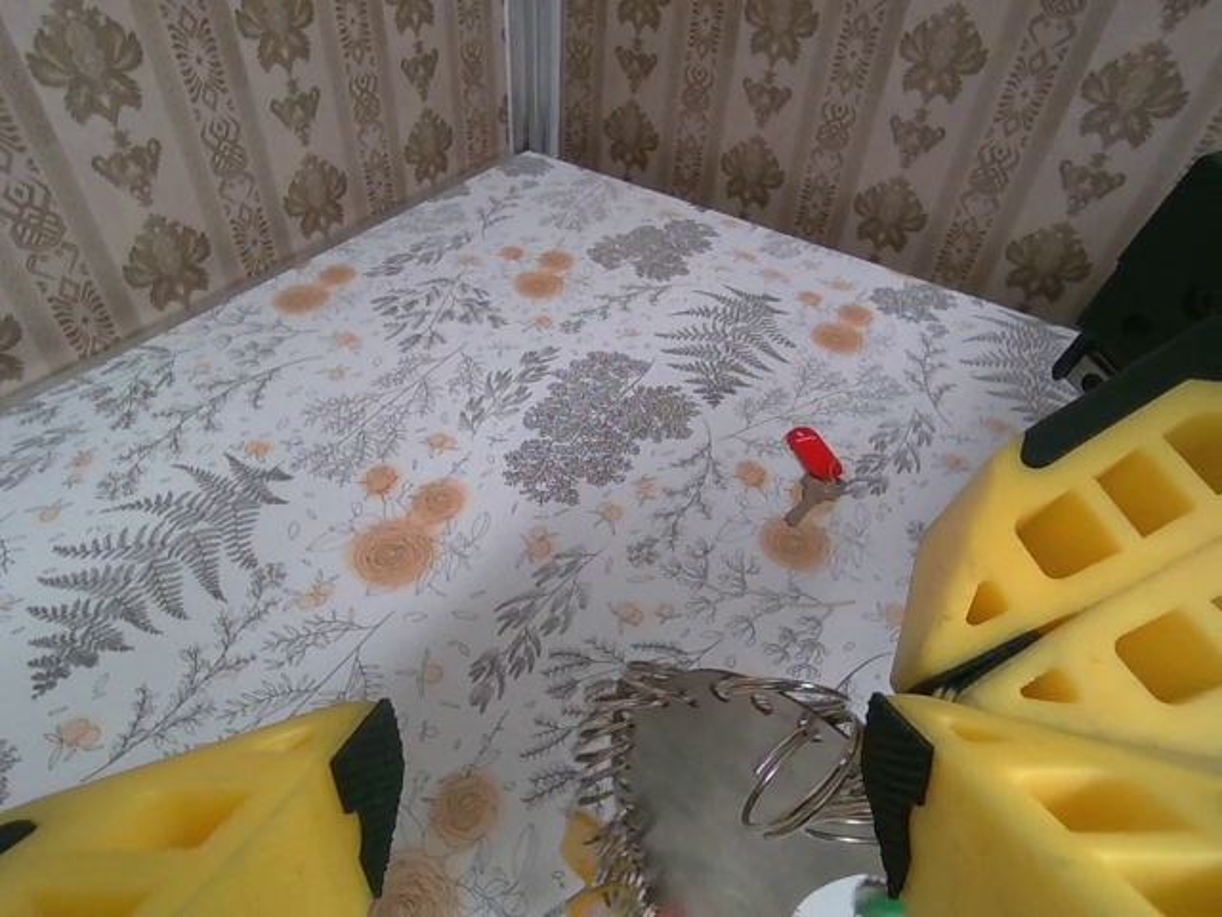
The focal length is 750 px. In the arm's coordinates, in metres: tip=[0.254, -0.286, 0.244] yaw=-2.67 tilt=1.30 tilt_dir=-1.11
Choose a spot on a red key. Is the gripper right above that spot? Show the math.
Red key: pixel (821, 463)
Where the gripper would land: below the picture
Offset right in the picture ≈ 0.134 m
Offset up in the picture ≈ 0.296 m
Picture right, in the arm's axes = (cos(yaw), sin(yaw)) = (cos(-2.67), sin(-2.67)) = (-0.891, -0.454)
Picture up, in the arm's axes = (-sin(yaw), cos(yaw)) = (0.454, -0.891)
Move = offset right * picture right + offset up * picture up = 0.134 * (-0.891, -0.454) + 0.296 * (0.454, -0.891) = (0.015, -0.325) m
New position = tip + move = (0.254, -0.286) + (0.015, -0.325) = (0.269, -0.611) m
Length of the move = sqrt(0.015^2 + (-0.325)^2) = 0.325 m
Lined up (within 0.02 m)? 0.325 >= 0.02, so no
